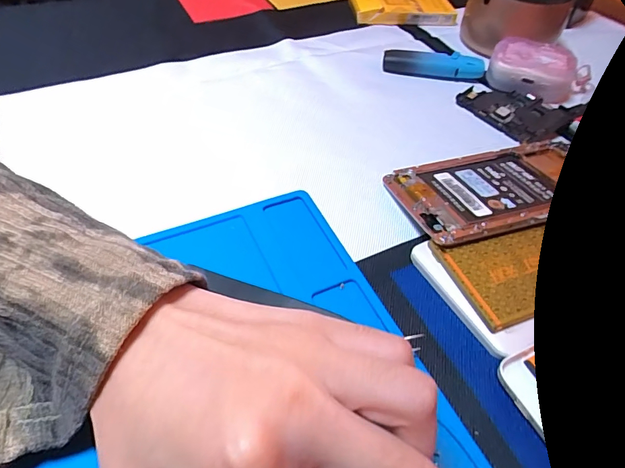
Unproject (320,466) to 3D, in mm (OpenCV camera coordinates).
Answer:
(2, 65, 117)

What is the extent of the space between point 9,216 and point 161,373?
9.9 cm

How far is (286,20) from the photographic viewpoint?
415 mm

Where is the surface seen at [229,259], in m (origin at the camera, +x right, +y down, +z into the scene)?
(-0.044, 0.013, 0.221)

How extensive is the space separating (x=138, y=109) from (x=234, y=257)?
21.5cm

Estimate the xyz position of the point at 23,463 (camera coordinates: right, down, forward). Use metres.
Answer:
(-0.105, 0.083, 0.152)

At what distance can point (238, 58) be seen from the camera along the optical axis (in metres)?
0.36

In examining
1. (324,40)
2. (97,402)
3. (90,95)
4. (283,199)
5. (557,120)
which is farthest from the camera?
(324,40)

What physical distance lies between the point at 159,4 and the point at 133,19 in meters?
0.04

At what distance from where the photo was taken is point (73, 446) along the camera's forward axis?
0.511ft

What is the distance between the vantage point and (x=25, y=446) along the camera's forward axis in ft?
0.48

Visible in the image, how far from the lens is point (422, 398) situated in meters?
0.12

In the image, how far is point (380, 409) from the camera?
120mm

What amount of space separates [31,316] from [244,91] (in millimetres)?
244

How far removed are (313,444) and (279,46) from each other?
0.35 m

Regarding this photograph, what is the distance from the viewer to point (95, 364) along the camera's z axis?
0.14 metres

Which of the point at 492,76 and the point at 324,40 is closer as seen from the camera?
the point at 492,76

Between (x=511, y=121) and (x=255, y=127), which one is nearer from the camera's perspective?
(x=511, y=121)

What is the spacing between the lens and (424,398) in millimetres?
116

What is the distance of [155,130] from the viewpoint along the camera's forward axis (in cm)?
37.6

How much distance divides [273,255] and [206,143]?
19.7 centimetres

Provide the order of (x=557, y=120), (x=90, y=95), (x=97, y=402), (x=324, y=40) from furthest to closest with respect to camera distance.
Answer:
(x=324, y=40) → (x=90, y=95) → (x=557, y=120) → (x=97, y=402)

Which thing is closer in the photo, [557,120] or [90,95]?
[557,120]
